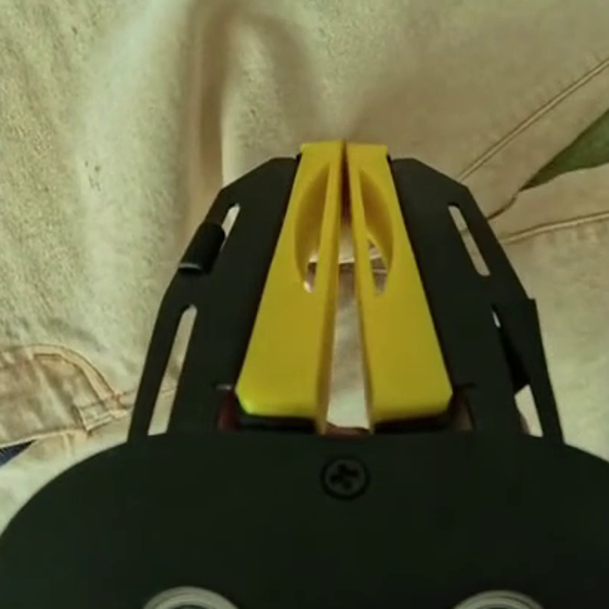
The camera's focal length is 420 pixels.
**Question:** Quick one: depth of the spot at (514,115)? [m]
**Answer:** Somewhere near 0.251 metres.

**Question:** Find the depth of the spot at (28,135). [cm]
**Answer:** 21.9 centimetres.

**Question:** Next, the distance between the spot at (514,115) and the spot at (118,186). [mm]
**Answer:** approx 271 millimetres

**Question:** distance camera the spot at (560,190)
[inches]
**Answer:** Estimated at 10.1 inches.

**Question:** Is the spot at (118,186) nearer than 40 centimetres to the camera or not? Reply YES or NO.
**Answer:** YES

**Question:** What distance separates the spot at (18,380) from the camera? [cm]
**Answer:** Its depth is about 23.4 centimetres.

